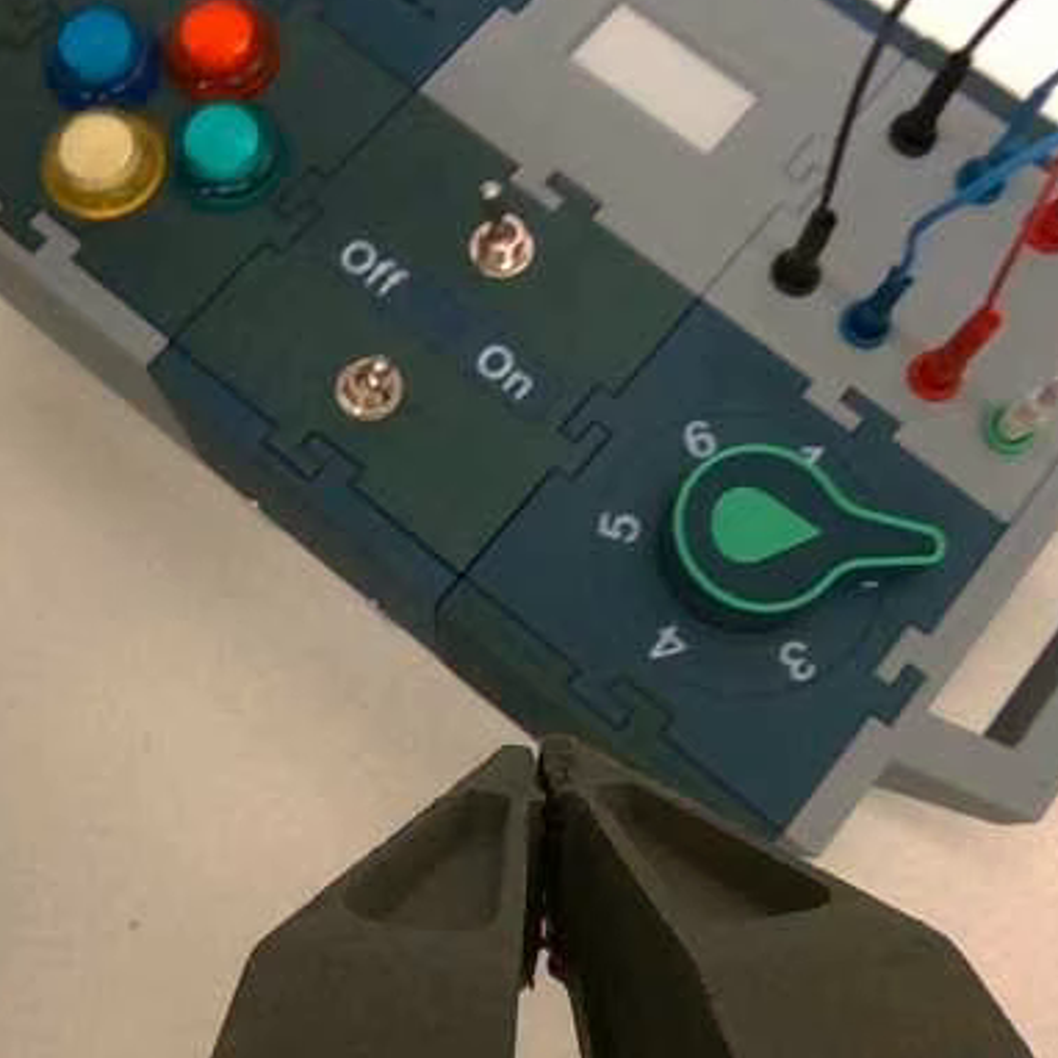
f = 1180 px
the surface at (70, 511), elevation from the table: 0.0 centimeters
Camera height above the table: 37.5 centimeters
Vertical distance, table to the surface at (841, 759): 8.9 centimeters
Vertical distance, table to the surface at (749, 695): 9.0 centimeters
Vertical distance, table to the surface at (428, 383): 8.8 centimeters
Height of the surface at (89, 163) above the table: 9.7 centimeters
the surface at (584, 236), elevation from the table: 8.8 centimeters
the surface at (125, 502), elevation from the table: 0.0 centimeters
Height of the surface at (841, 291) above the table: 8.9 centimeters
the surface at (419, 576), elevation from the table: 8.7 centimeters
